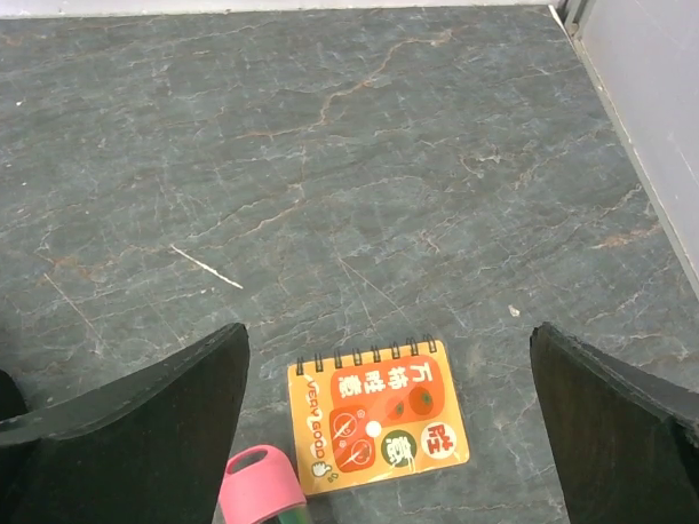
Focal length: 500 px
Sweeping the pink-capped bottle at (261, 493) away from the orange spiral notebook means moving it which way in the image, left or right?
left
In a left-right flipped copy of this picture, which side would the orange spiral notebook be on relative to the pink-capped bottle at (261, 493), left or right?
left
